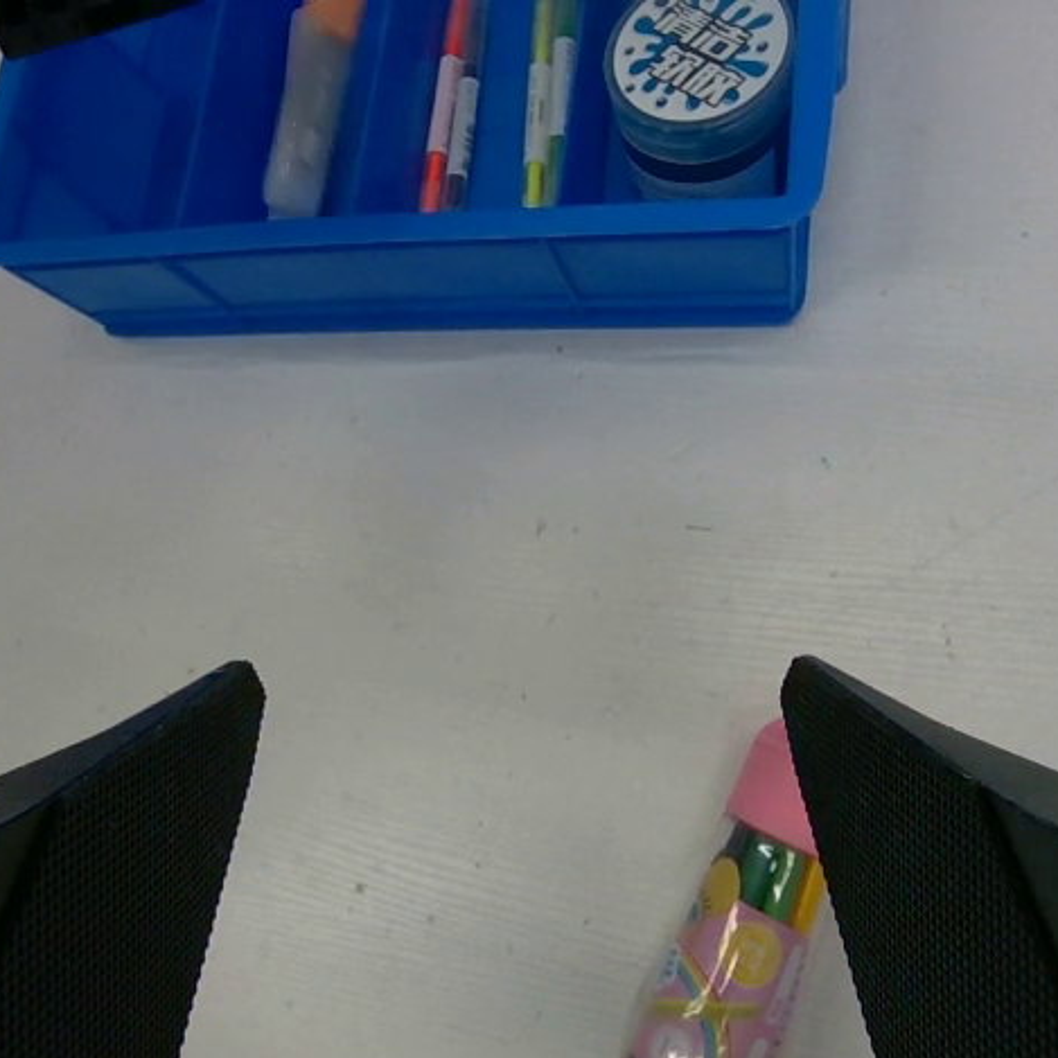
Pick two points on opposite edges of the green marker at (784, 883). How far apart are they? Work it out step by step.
Physical size ≈ 2.1 cm
Edges: (775, 918), (794, 851)
Size in the image = √((794 - 775)² + (918 - 851)²) = 70 px
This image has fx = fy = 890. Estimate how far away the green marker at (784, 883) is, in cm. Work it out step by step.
Depth = focal length × physical size / size in the image = 890 × 2.1 / 70 = 26.7 cm
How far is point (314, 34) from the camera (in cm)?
41.3
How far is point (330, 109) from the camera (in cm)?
41.3
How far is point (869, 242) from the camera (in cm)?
34.2
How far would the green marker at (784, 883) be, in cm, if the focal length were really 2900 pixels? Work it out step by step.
Depth = focal length × physical size / size in the image = 2900 × 2.1 / 70 = 87.0 cm
